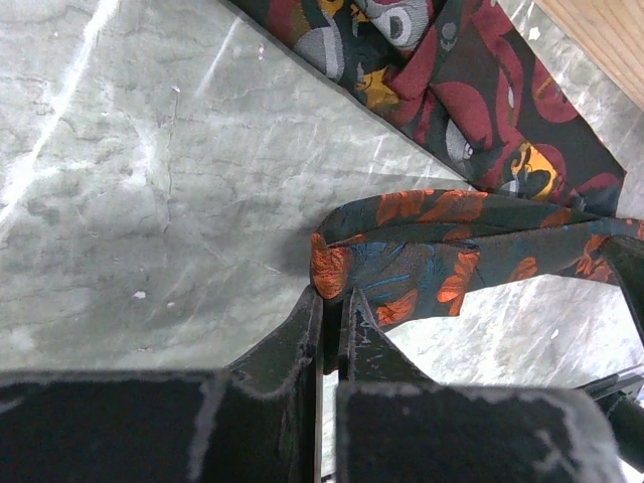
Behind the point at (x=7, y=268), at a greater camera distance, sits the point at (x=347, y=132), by 1.6 inches.
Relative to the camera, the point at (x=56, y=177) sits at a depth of 5.0 inches.
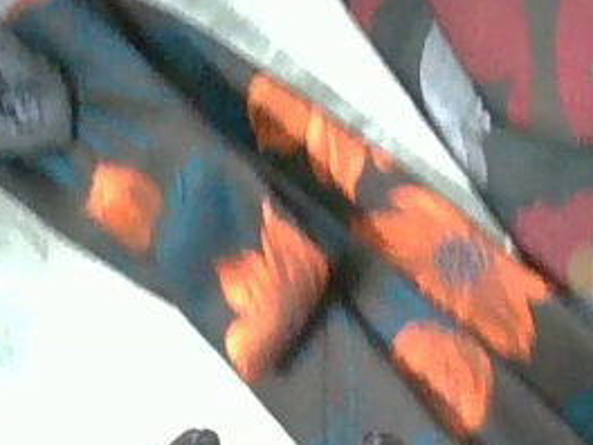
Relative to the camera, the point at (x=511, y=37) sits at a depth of 6.9 inches.
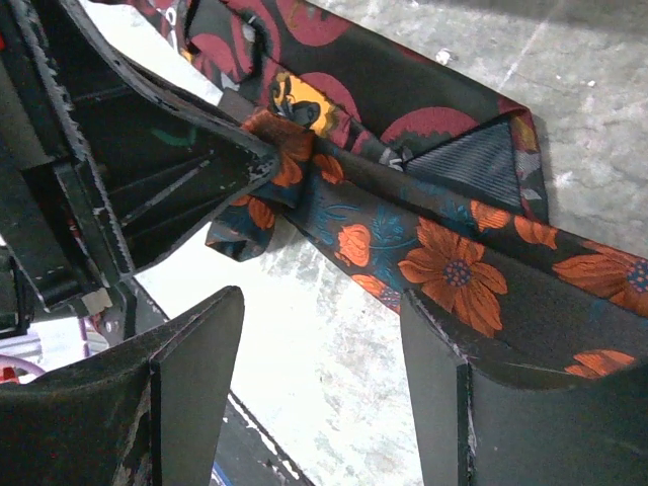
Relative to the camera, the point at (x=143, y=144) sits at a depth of 5.7 inches.
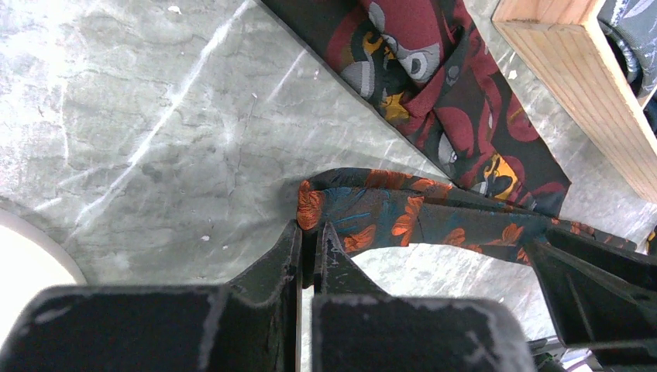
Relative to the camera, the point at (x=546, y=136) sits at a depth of 10.4 inches.
